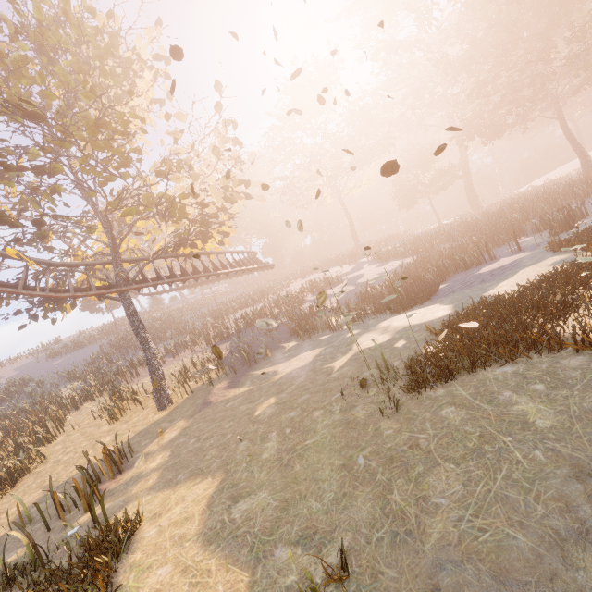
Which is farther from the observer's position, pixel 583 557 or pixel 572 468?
pixel 572 468

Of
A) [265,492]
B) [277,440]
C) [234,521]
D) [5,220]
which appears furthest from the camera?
[5,220]

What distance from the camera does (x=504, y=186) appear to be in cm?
6825

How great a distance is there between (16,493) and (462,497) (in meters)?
17.0

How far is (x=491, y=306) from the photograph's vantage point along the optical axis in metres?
8.24

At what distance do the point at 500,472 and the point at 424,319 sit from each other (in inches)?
314

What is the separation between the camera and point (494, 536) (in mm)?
3045

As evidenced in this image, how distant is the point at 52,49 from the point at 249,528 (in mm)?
19688

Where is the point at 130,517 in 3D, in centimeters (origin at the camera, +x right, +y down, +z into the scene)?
(-354, 475, 635)

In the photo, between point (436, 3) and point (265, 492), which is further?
point (436, 3)

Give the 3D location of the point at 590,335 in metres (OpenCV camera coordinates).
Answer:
(5.18, 0.69, 5.20)

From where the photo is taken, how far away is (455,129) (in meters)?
6.65

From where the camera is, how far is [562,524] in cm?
286

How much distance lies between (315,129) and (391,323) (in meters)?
37.3

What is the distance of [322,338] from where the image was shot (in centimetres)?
1672

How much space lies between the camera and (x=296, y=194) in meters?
46.8

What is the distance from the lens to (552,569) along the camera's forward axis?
2611 mm

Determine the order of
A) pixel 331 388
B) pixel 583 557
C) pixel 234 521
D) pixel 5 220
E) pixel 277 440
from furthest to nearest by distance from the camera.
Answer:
pixel 5 220, pixel 331 388, pixel 277 440, pixel 234 521, pixel 583 557

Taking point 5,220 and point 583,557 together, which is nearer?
point 583,557

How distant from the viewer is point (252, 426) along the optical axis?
8.33 metres

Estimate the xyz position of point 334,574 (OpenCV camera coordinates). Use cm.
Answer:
(44, 320, 340)

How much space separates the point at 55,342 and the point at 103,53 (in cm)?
5604

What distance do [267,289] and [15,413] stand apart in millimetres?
27578
